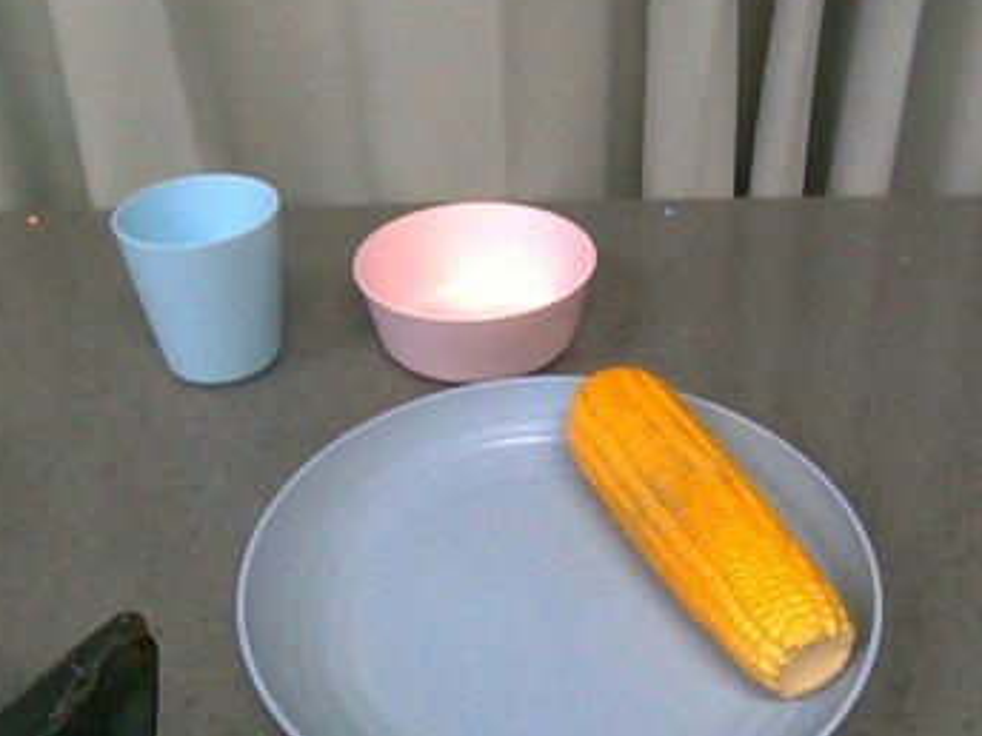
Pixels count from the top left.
<question>From the fingertips, how far forward (along the gripper axis) is the plate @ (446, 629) (m)?</question>
<answer>0.236</answer>
<question>Test item: indicate whether the plate is located left or right of the gripper.</question>
<answer>left</answer>
<question>Estimate how much forward motion is left before the fingertips come level with the corn. Use m.</question>
<answer>0.241</answer>
<question>How far do I shift left or right to line up with the corn (m)?</question>
<answer>0.055 to the right</answer>
